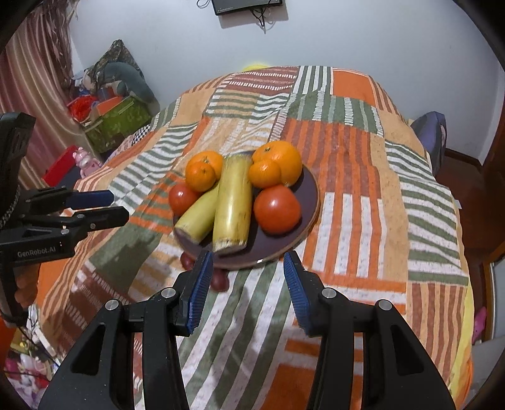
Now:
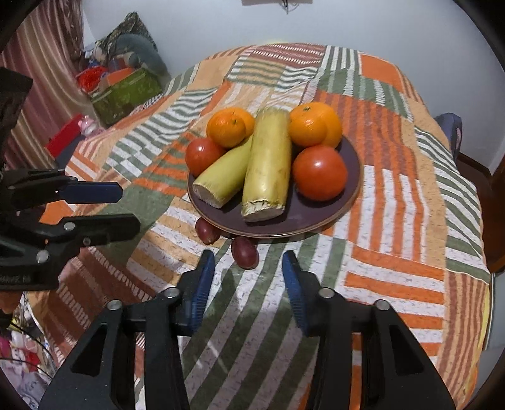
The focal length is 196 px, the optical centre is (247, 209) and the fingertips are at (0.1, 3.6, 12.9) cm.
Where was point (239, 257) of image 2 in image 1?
[213, 283]
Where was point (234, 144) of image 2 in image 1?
[206, 189]
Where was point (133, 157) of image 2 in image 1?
[127, 197]
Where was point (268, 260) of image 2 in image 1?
[236, 284]
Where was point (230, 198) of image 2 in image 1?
[206, 236]
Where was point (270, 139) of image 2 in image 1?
[231, 187]
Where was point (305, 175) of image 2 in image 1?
[263, 214]
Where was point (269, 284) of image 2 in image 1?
[237, 304]
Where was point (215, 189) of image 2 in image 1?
[191, 231]
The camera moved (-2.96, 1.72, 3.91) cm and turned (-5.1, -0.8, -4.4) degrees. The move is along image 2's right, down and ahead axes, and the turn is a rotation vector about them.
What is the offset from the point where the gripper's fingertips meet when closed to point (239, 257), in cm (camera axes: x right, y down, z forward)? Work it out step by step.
Match in image 1: (213, 283)
Lens distortion: too large to triangulate
Depth by eye ≈ 14.4 cm
Right of the camera = (x − centre x) × depth / focal length = (239 − 247) × 14.4 / 196 = -0.6 cm
Down from the camera = (y − centre y) × depth / focal length = (257 − 209) × 14.4 / 196 = 3.5 cm
From the fingertips = (right, down, depth) − fingertips = (-0.6, 3.5, 14.4) − (0.1, 3.6, 12.9) = (-0.7, -0.1, 1.5) cm
If I closed now, would that point be between the fingertips? maybe
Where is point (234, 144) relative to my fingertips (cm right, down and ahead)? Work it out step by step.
Match in image 1: (206, 189)
Lens distortion: too large to triangulate
Depth by eye ≈ 18.7 cm
Right of the camera ≈ -1.3 cm
Down from the camera ≈ -6.4 cm
From the fingertips = (right, down, depth) − fingertips = (-1.3, -6.4, 18.7) − (0.1, 3.6, 12.9) = (-1.4, -10.0, 5.8) cm
If I closed now, would that point be between the fingertips? no
